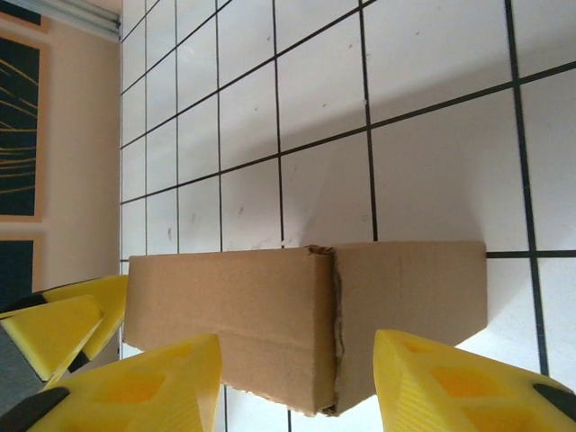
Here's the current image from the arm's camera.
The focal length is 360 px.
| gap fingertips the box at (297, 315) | 0.7 inches |
